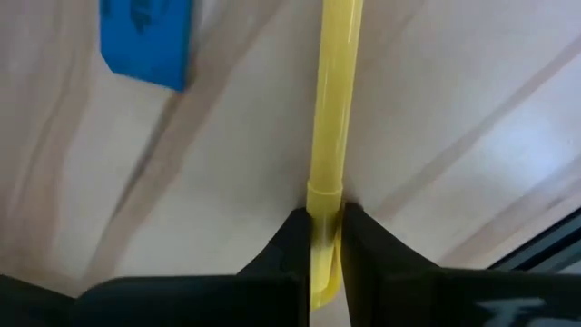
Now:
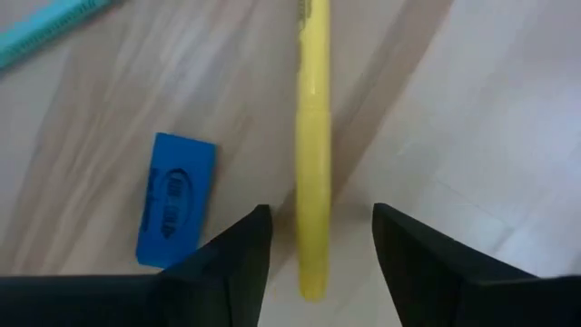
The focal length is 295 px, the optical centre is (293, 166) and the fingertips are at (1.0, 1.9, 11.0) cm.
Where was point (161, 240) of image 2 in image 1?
[131, 31]
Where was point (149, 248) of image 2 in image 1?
[116, 41]
